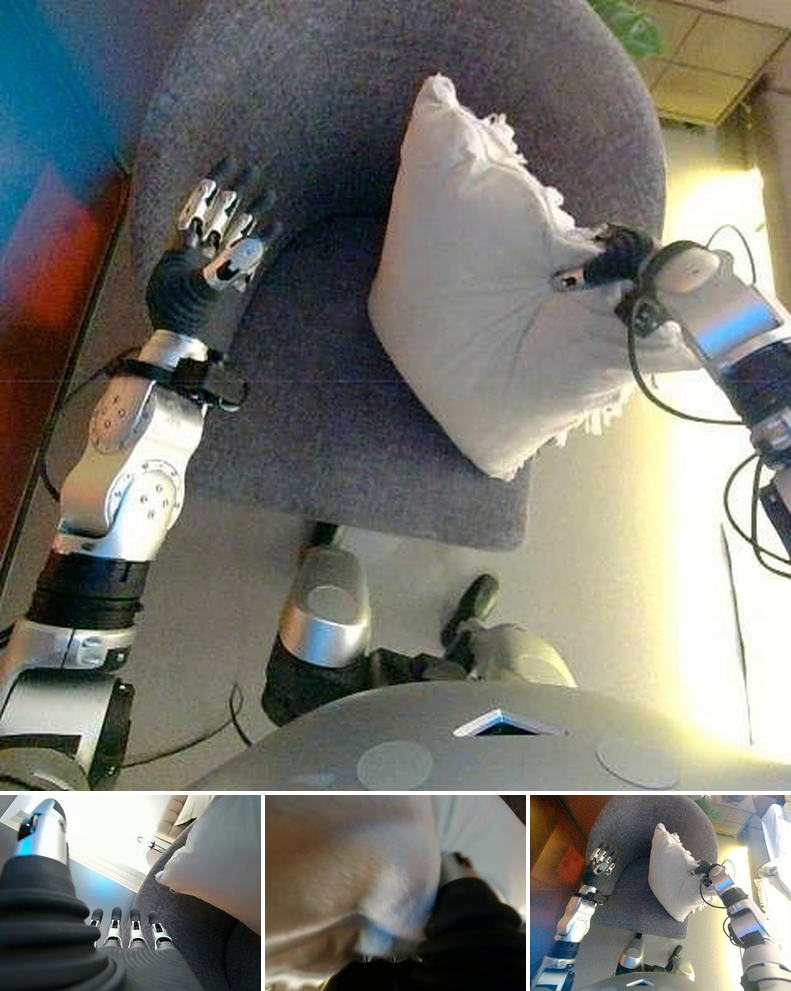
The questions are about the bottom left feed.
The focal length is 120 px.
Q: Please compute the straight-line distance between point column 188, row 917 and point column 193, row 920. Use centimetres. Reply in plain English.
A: The distance from point column 188, row 917 to point column 193, row 920 is 1.7 cm.
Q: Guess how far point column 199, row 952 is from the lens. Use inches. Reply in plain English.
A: The z-distance from the camera to point column 199, row 952 is 13.6 in.
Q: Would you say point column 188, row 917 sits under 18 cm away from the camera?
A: no
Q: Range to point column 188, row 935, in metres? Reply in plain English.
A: From where the picture was taken, point column 188, row 935 is about 0.370 m away.
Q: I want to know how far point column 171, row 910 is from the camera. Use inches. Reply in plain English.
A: Looking through the camera, point column 171, row 910 is about 16.2 in away.
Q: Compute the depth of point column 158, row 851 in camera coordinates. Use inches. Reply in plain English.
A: From the lens, point column 158, row 851 is about 57.5 in away.
